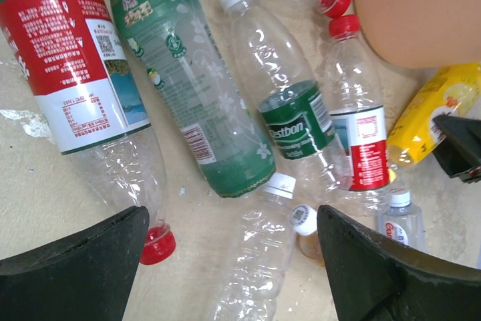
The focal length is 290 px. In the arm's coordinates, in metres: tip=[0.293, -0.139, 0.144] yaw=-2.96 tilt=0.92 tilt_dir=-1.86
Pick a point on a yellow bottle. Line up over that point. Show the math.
Yellow bottle: at (449, 95)
Where the gripper would land: (161, 182)
Gap right in the image ≈ 0.372 m
Gap up in the image ≈ 0.105 m
Image right, in the arm's axes = (cos(yaw), sin(yaw)) = (cos(-2.96), sin(-2.96)) = (-0.984, -0.181)
Image up, in the arm's axes = (-sin(yaw), cos(yaw)) = (0.181, -0.984)
Move = gap right × image right + gap up × image up = 0.372 × (-0.984, -0.181) + 0.105 × (0.181, -0.984) = (-0.347, -0.171) m
Goal = tip + move = (0.293, -0.139) + (-0.347, -0.171) = (-0.054, -0.310) m
Length of the move = √((-0.347)² + (-0.171)²) = 0.387 m
Already lined up (within 0.02 m)? 0.387 ≥ 0.02, so no
